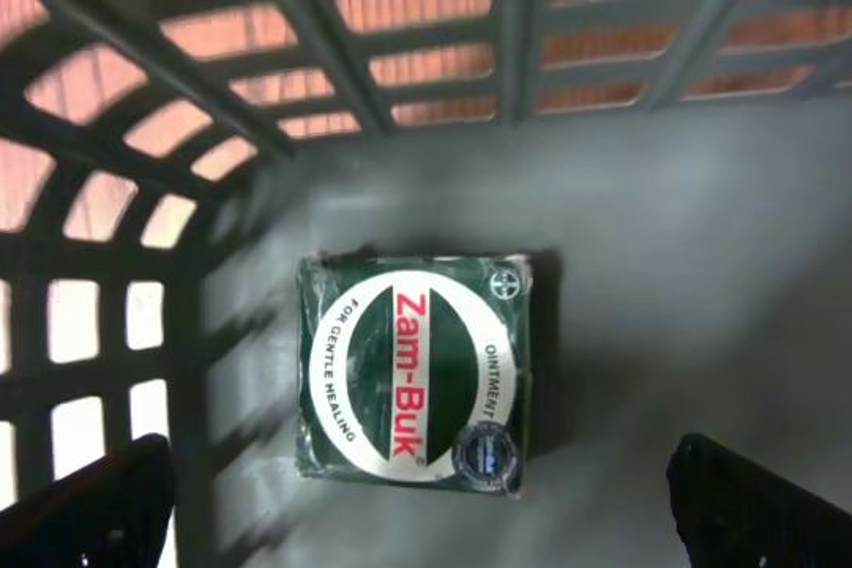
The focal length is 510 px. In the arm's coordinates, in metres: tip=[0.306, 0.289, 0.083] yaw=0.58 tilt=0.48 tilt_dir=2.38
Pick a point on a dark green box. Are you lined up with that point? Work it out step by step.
Dark green box: pixel (415, 322)
Going straight down, the gripper lands at: (431, 415)
Offset right in the image: about -0.004 m
Offset up in the image: about 0.024 m
Image right, in the arm's axes = (cos(yaw), sin(yaw)) = (cos(0.58), sin(0.58)) = (0.836, 0.548)
Image up, in the arm's axes = (-sin(yaw), cos(yaw)) = (-0.548, 0.836)
Move = offset right * image right + offset up * image up = -0.004 * (0.836, 0.548) + 0.024 * (-0.548, 0.836) = (-0.016, 0.018) m
Target = tip + move = (0.306, 0.289) + (-0.016, 0.018) = (0.290, 0.307) m
Length of the move = sqrt((-0.016)^2 + 0.018^2) = 0.024 m
Lined up (within 0.02 m)? 0.024 >= 0.02, so no
